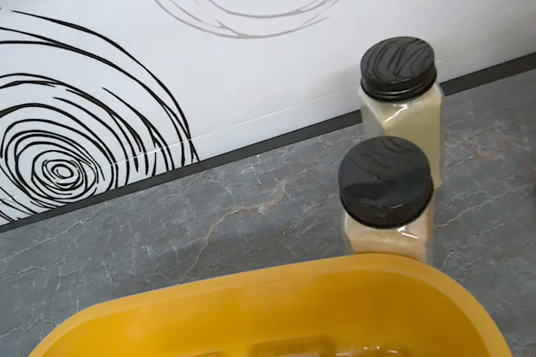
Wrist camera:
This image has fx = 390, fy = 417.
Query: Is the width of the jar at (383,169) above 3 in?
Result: No.
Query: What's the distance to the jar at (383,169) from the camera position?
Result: Maybe 7.2 in.
